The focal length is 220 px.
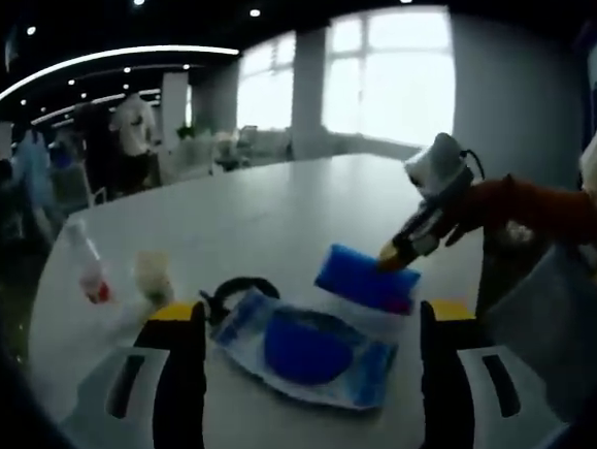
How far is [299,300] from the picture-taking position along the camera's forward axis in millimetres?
333

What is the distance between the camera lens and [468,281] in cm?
34.1

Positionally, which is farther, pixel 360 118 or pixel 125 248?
pixel 360 118

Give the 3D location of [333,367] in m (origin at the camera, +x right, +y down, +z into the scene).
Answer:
(0.038, 0.167, 0.212)

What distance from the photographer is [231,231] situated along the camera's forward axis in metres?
0.532

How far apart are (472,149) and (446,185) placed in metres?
2.109

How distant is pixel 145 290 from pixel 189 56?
18.055 ft

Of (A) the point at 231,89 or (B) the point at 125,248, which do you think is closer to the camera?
(B) the point at 125,248

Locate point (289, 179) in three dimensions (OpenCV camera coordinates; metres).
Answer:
(-0.044, -0.212, 1.011)

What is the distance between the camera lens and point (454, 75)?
137.0cm

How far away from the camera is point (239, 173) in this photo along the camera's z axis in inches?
43.12

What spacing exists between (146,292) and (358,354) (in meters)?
0.297

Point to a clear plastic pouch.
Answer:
[307,352]

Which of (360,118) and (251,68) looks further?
(251,68)

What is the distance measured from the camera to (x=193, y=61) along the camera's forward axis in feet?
11.766

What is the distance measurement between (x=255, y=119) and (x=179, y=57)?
104.99 inches

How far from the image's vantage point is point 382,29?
1.667 m

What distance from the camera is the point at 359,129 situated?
2.381 meters
